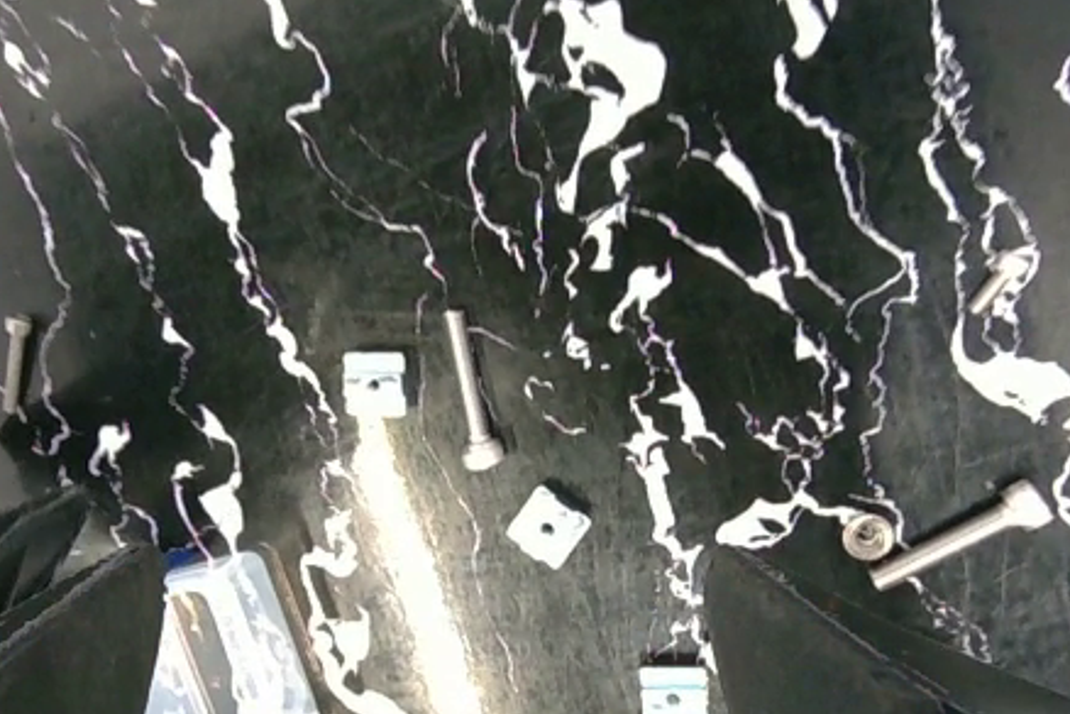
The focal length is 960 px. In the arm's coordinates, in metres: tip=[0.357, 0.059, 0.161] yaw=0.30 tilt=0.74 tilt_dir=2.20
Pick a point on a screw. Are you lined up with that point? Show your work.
Screw: at (1022, 507)
Where the gripper would land if lowered vertically: (577, 425)
Error right in the picture ≈ 0.121 m
Error up in the picture ≈ -0.018 m
Picture right, in the arm's axes = (cos(yaw), sin(yaw)) = (cos(0.30), sin(0.30)) = (0.955, 0.296)
Picture up, in the arm's axes = (-sin(yaw), cos(yaw)) = (-0.296, 0.955)
Move = error right × picture right + error up × picture up = 0.121 × (0.955, 0.296) + (-0.018) × (-0.296, 0.955) = (0.121, 0.019) m
Target = tip + move = (0.357, 0.059) + (0.121, 0.019) = (0.478, 0.078) m
Length of the move = √(0.121² + 0.019²) = 0.122 m
Lined up (within 0.02 m)? 0.122 ≥ 0.02, so no
